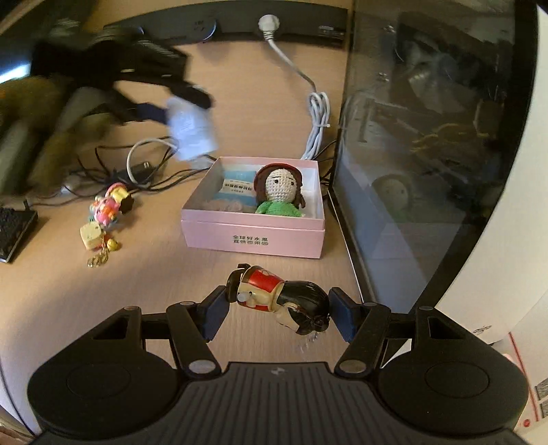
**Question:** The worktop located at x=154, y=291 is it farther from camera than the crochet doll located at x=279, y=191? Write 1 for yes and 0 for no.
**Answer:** 0

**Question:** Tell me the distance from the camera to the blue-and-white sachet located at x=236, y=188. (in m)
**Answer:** About 0.425 m.

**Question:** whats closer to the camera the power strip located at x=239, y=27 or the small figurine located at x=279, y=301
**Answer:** The small figurine.

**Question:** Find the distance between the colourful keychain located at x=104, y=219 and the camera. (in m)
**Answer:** About 0.352 m.

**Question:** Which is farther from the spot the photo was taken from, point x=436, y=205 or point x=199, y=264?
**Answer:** Point x=199, y=264.

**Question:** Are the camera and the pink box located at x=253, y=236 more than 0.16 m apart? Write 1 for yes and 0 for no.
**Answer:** 1

